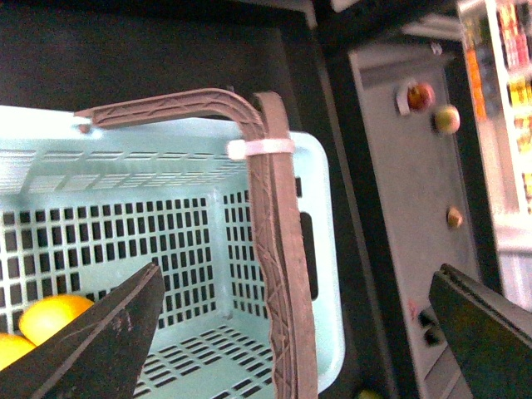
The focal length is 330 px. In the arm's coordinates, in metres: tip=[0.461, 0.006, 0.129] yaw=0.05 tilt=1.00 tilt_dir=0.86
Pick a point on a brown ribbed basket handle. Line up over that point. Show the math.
Brown ribbed basket handle: at (278, 238)
Spot straight below the gripper: (17, 251)
Offset right in the image ≈ 0.055 m
Offset up in the image ≈ 0.012 m
Image right, in the arm's axes = (cos(yaw), sin(yaw)) = (cos(0.05), sin(0.05)) = (0.999, 0.050)
Image up, in the arm's axes = (-sin(yaw), cos(yaw)) = (-0.050, 0.999)
Move = offset right · image right + offset up · image up = 0.055 · (0.999, 0.050) + 0.012 · (-0.050, 0.999) = (0.054, 0.015) m
Target = tip + move = (0.461, 0.006) + (0.054, 0.015) = (0.515, 0.021) m
Length of the move = √(0.054² + 0.015²) = 0.056 m
Lined up before the move (within 0.02 m)? 0.056 ≥ 0.02, so no
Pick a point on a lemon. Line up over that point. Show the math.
Lemon: at (46, 316)
Spot straight below the gripper: (17, 251)
Offset right in the image ≈ 0.024 m
Offset up in the image ≈ -0.064 m
Image right, in the arm's axes = (cos(yaw), sin(yaw)) = (cos(0.05), sin(0.05)) = (0.999, 0.050)
Image up, in the arm's axes = (-sin(yaw), cos(yaw)) = (-0.050, 0.999)
Move = offset right · image right + offset up · image up = 0.024 · (0.999, 0.050) + (-0.064) · (-0.050, 0.999) = (0.027, -0.063) m
Target = tip + move = (0.461, 0.006) + (0.027, -0.063) = (0.488, -0.057) m
Length of the move = √(0.027² + (-0.063)²) = 0.069 m
Lined up before the move (within 0.02 m)? 0.069 ≥ 0.02, so no
